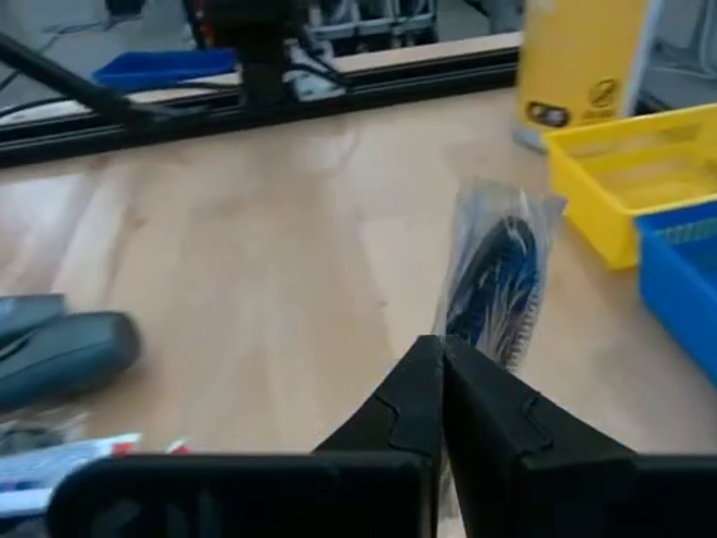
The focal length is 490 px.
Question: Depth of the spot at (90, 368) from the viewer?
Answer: The spot at (90, 368) has a depth from the camera of 27.0 centimeters.

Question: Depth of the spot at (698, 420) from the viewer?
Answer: The spot at (698, 420) has a depth from the camera of 23.3 centimeters.

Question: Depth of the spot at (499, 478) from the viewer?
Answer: The spot at (499, 478) has a depth from the camera of 6.3 centimeters.

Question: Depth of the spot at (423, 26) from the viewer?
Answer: The spot at (423, 26) has a depth from the camera of 205.6 centimeters.

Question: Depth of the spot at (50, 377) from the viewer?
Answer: The spot at (50, 377) has a depth from the camera of 26.7 centimeters.

